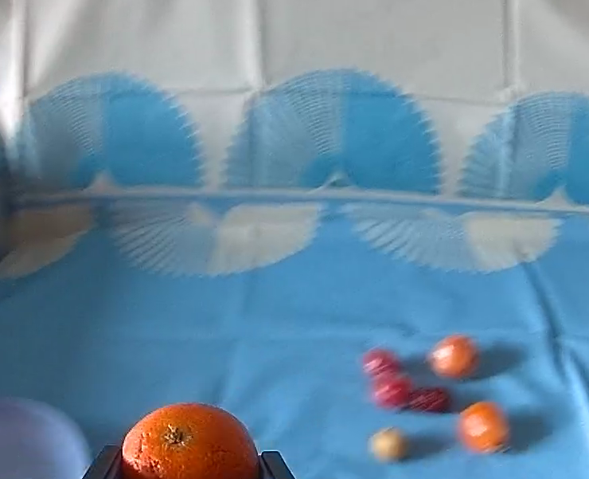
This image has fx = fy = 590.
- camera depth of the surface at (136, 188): 30.3 inches
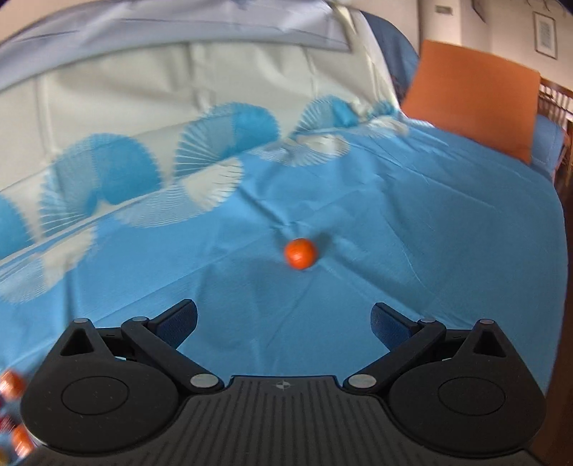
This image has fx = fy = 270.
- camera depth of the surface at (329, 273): 11.5 inches
